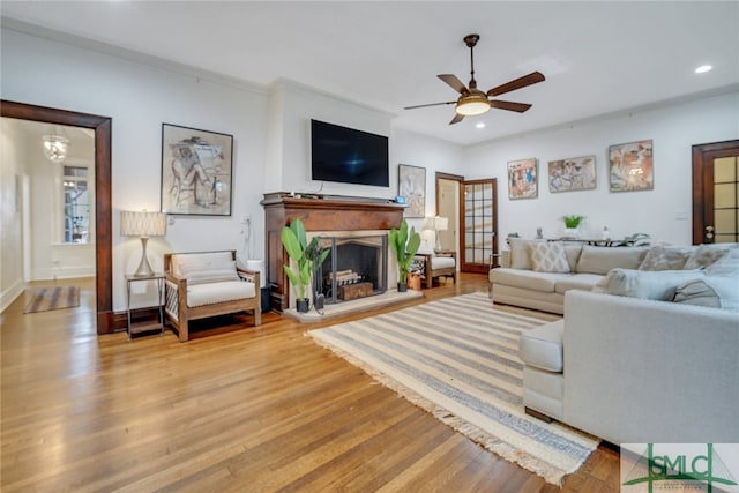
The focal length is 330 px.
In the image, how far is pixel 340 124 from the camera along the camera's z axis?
16.2 feet

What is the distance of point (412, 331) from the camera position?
3.46m

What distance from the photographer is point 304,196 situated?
436 centimetres

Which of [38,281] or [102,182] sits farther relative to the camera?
[38,281]

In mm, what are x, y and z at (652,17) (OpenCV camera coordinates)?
(2546, -2053, 3000)

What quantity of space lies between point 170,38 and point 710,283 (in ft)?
15.0

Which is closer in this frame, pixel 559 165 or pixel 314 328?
pixel 314 328

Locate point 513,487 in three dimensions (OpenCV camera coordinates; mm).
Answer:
(609, 1022, 1415)

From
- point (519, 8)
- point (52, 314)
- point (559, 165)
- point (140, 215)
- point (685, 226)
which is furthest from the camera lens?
point (559, 165)

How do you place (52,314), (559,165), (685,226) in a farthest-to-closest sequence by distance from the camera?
1. (559,165)
2. (685,226)
3. (52,314)

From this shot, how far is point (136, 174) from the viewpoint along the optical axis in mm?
3652

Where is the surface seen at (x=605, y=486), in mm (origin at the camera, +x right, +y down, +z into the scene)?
(996, 1013, 1409)

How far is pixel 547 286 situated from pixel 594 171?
3051 millimetres

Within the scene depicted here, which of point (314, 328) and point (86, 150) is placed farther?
point (86, 150)

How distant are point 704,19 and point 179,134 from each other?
212 inches

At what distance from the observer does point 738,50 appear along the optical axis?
360 cm

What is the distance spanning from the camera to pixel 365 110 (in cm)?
526

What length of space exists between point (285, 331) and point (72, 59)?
344 cm

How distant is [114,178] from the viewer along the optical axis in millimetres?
3520

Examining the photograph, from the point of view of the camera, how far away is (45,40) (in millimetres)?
3170

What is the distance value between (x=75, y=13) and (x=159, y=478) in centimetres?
376

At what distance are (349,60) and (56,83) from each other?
289cm

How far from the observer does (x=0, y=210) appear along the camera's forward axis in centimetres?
437
